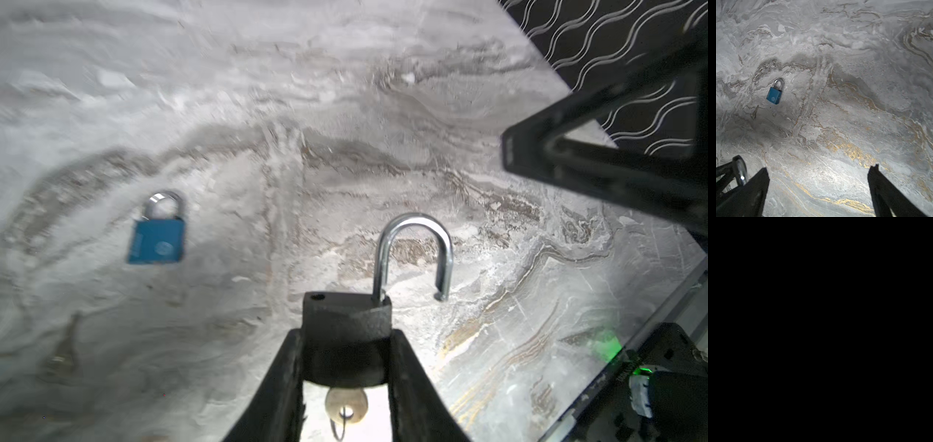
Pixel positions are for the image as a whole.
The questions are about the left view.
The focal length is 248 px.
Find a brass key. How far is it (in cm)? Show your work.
Location: (345, 405)
Edges: (327, 414), (366, 414)
Apparent size = 366 − 327 = 39 px
True size ≈ 1.4 cm
Depth = focal length × true size / apparent size = 248 × 1.4 / 39 = 8.9 cm
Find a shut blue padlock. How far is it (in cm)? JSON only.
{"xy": [157, 238], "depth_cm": 21.0}
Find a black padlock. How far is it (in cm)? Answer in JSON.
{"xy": [345, 317], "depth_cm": 8.5}
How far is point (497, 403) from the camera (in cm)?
23.2
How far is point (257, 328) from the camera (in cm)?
21.4
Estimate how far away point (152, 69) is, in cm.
28.0
